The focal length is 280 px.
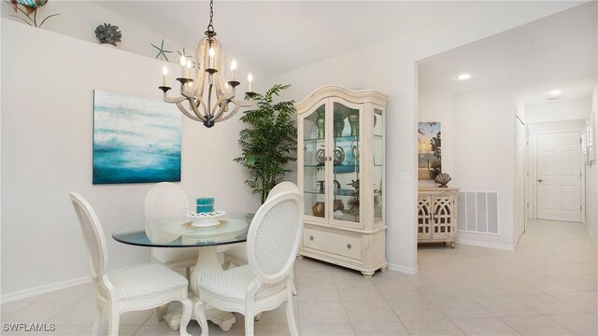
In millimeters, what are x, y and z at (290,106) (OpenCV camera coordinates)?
(-125, -865, 3992)

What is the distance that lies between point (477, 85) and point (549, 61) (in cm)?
90

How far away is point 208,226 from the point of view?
202 centimetres

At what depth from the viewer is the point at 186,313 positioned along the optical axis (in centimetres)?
174

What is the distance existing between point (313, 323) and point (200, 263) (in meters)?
0.93

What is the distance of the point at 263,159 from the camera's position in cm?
387

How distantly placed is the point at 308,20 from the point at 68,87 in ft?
7.98

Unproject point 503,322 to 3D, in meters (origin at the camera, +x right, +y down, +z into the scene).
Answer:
(1.48, 1.12, 2.04)

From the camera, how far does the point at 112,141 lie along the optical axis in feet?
9.52

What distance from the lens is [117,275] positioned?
69.3 inches

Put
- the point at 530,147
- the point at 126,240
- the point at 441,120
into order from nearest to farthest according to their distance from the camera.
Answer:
the point at 126,240, the point at 441,120, the point at 530,147

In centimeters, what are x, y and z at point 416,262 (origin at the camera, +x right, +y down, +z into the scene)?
(126, 102, 305)

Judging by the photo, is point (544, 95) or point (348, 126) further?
point (544, 95)

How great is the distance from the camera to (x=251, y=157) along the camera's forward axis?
378cm

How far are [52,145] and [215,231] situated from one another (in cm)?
193

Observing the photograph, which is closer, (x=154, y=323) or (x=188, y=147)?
(x=154, y=323)

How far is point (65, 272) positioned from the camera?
8.75 ft

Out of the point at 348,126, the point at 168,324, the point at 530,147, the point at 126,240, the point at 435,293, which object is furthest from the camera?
the point at 530,147

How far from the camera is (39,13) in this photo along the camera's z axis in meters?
2.71

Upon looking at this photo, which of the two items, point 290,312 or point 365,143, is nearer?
point 290,312

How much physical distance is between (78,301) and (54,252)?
580 millimetres

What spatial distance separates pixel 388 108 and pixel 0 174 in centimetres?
368

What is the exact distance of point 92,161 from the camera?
9.21 ft
